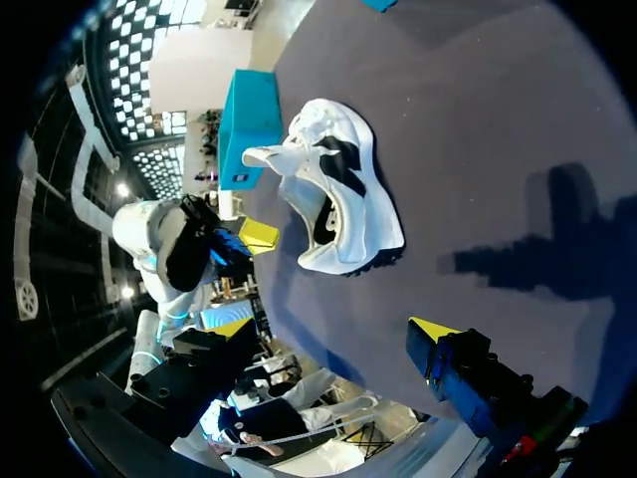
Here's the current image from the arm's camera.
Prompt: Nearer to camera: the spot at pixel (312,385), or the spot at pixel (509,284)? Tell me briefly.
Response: That's the spot at pixel (509,284).

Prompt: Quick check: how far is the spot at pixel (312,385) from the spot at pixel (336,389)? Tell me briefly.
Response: That's roughly 768 mm.

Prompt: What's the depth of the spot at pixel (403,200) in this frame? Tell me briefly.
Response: Estimated at 245 mm.

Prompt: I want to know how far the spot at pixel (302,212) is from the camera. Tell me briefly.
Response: 274 mm or so.

